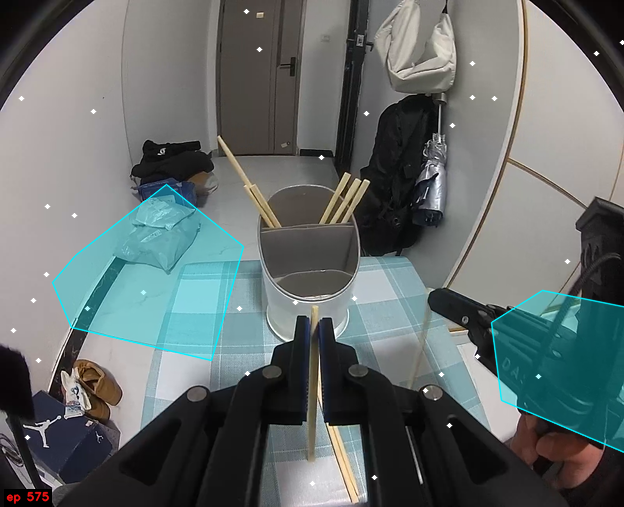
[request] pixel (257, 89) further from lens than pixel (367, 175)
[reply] yes
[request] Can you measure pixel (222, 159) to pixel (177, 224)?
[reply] 151.8 centimetres
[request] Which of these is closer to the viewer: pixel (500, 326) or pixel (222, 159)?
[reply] pixel (500, 326)
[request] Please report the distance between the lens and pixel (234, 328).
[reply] 32.5 centimetres
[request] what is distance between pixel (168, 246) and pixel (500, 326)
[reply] 114.8 centimetres
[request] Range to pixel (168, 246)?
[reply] 95.5 centimetres
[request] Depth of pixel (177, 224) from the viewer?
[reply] 106.1 centimetres
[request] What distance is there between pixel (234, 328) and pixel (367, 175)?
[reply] 48.3 centimetres
